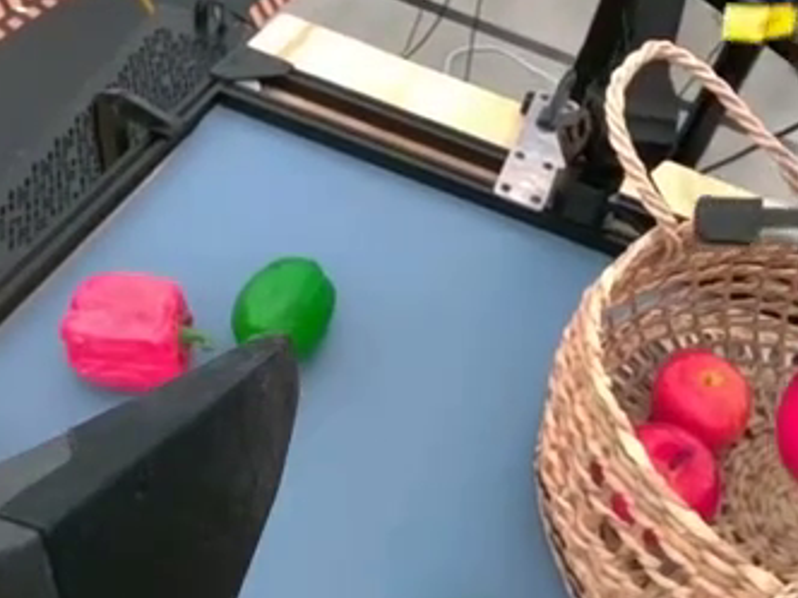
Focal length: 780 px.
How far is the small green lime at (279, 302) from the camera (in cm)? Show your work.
Actual size ≈ 6.3 cm
Edges: (241, 293), (330, 315)
Size in the image = √((330 − 241)² + (315 − 293)²) = 92 px
Depth = focal length × actual size / size in the image = 780 × 6.3 / 92 = 53.4 cm
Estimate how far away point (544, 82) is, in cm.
246.3
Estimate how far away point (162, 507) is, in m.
0.07
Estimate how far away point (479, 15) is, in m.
2.66
